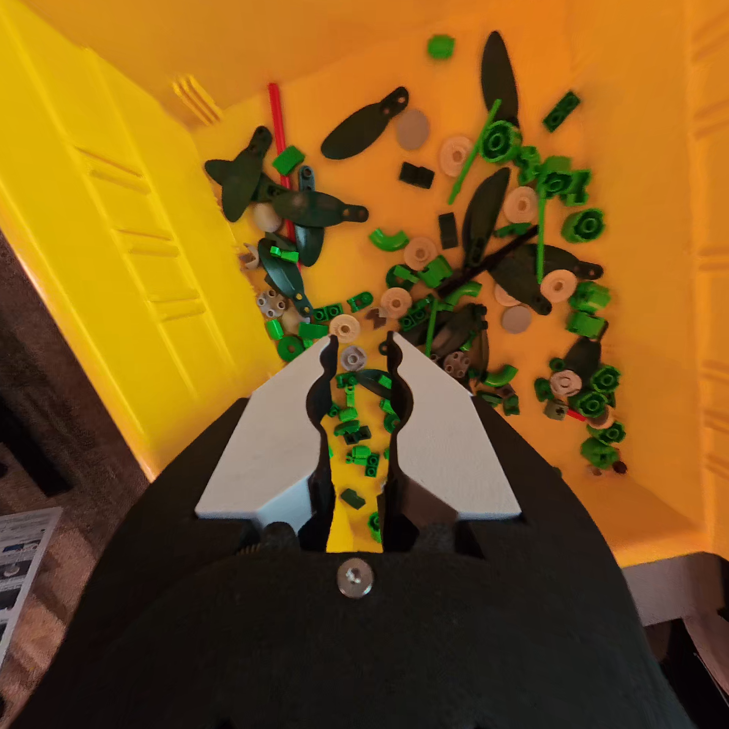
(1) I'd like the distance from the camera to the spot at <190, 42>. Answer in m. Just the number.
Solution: 0.113
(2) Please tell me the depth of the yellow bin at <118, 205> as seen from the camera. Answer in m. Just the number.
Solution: 0.100
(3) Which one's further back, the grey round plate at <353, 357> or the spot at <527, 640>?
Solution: grey round plate at <353, 357>
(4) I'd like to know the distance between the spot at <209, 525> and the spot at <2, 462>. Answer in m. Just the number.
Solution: 1.571
